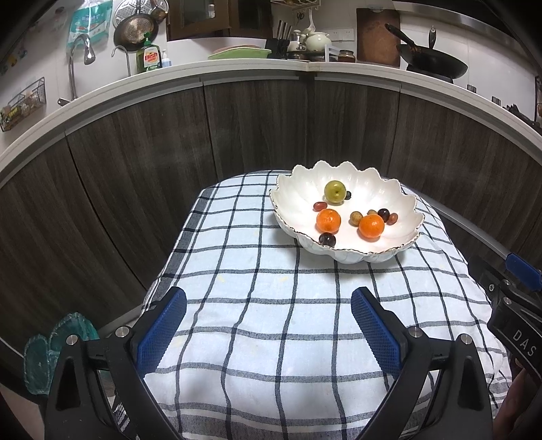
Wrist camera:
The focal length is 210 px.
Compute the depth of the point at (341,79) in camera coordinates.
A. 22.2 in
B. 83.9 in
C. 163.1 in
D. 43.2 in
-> A
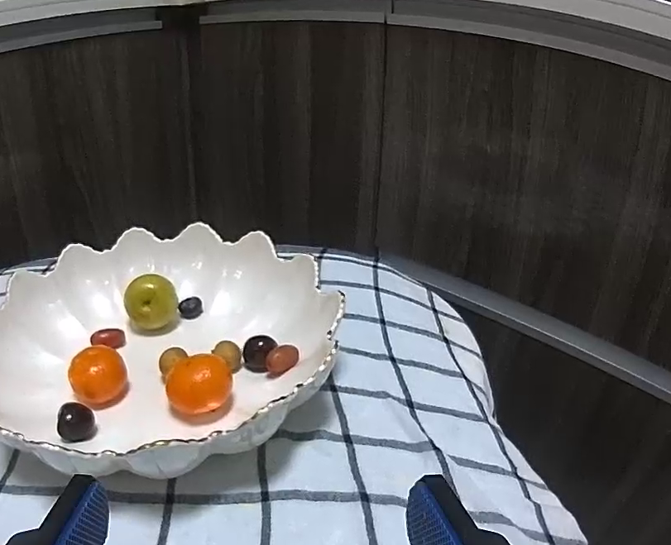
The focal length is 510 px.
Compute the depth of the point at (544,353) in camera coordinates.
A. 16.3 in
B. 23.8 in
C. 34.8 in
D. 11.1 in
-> B
